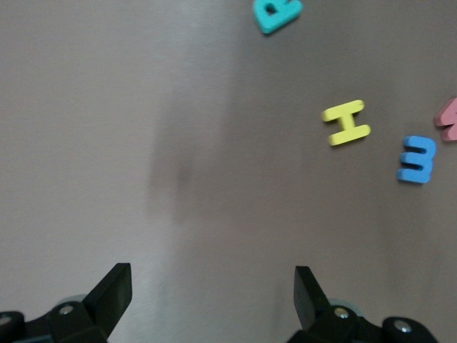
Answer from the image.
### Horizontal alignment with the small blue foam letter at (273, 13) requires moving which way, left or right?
right

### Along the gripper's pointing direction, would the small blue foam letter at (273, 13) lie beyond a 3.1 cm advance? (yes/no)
Yes.

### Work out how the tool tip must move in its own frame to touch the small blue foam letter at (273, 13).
4.3 cm to the right, 18.0 cm up and 6.2 cm forward.

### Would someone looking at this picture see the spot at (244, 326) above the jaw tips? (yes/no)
No.

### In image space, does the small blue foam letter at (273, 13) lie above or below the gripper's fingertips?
Above.

